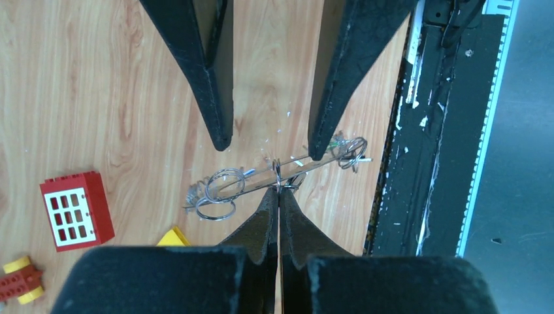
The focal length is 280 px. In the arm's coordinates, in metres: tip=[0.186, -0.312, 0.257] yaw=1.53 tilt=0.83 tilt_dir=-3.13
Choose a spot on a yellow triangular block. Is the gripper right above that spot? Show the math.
Yellow triangular block: at (172, 235)
Where the gripper would land: (290, 161)
Offset right in the picture ≈ -0.163 m
Offset up in the picture ≈ -0.106 m
Picture right, in the arm's axes = (cos(yaw), sin(yaw)) = (cos(1.53), sin(1.53)) = (0.041, 0.999)
Picture up, in the arm's axes = (-sin(yaw), cos(yaw)) = (-0.999, 0.041)
Move = offset right · picture right + offset up · picture up = -0.163 · (0.041, 0.999) + (-0.106) · (-0.999, 0.041) = (0.099, -0.167) m
Goal = tip + move = (0.186, -0.312) + (0.099, -0.167) = (0.285, -0.479) m
Distance to move = √(0.099² + (-0.167)²) = 0.194 m
Lined up (within 0.02 m)? 0.194 ≥ 0.02, so no
